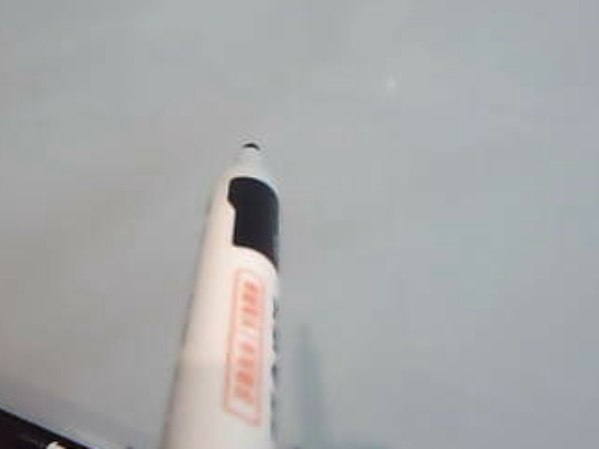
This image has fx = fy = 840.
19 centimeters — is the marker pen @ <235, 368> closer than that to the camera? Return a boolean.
true
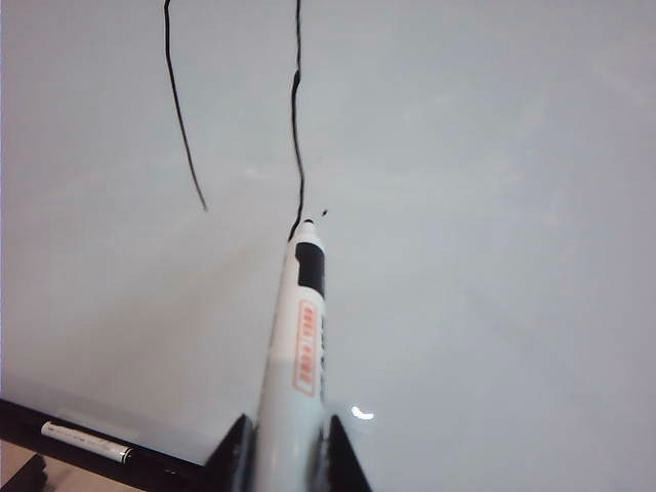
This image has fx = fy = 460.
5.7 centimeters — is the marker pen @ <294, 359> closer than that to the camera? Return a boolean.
false
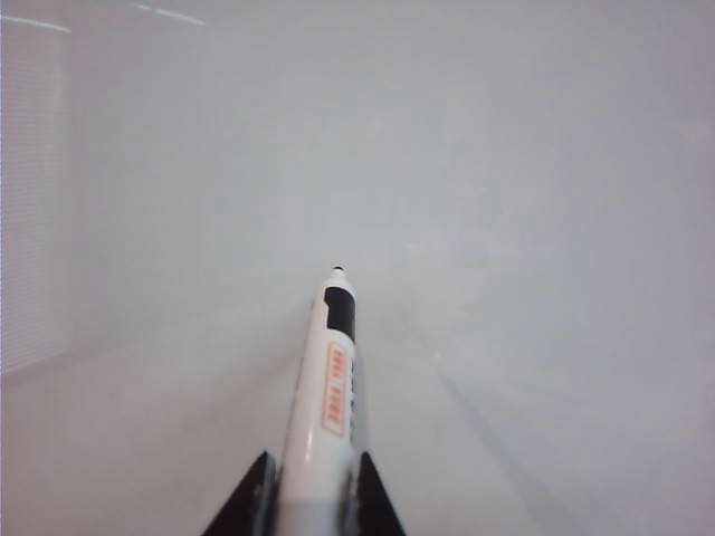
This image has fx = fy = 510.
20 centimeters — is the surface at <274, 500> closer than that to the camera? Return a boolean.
true
